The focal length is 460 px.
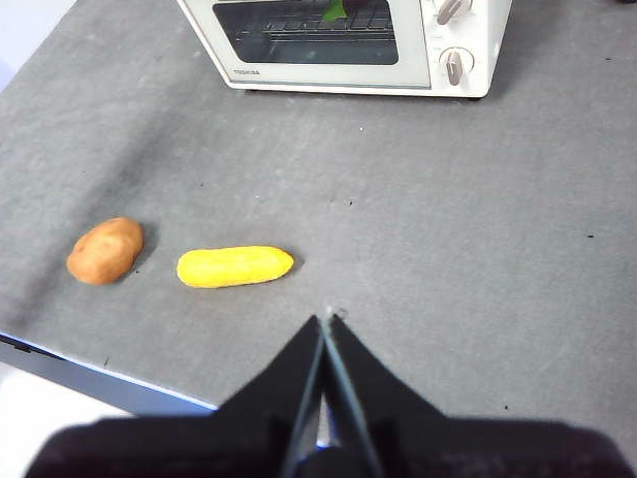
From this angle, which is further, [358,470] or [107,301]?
[107,301]

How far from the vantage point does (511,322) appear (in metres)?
0.43

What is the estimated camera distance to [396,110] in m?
0.60

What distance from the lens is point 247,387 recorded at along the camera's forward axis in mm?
90

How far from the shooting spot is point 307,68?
23.39 inches

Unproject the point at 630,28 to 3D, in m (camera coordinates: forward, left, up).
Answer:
(0.556, -0.378, 0.256)

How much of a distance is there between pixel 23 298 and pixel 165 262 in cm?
20.6

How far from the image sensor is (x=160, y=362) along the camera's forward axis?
1.678ft

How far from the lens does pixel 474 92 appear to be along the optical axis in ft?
1.74

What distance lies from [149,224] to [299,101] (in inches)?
10.47

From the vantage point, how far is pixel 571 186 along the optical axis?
0.48 meters

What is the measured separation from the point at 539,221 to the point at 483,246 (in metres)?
0.06

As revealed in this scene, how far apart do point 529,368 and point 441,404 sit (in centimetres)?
8.2

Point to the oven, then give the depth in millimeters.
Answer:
[344,36], 548 millimeters

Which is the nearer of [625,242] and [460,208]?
[625,242]

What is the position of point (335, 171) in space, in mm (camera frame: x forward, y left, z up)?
(575, -21, 83)

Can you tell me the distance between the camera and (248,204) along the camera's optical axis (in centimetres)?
58.8

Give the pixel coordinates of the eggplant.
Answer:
(333, 8)

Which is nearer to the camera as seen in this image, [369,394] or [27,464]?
[369,394]
